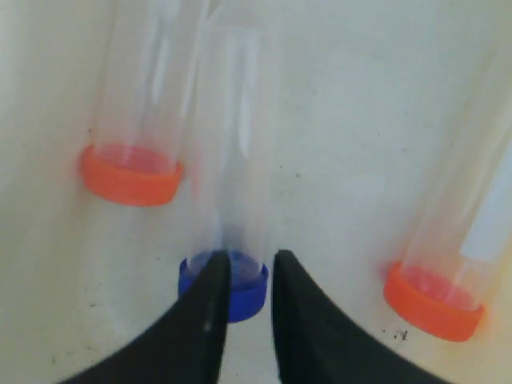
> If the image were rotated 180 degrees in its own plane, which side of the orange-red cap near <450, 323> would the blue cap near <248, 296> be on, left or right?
Right
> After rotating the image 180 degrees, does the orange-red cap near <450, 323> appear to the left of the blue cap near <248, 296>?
Yes
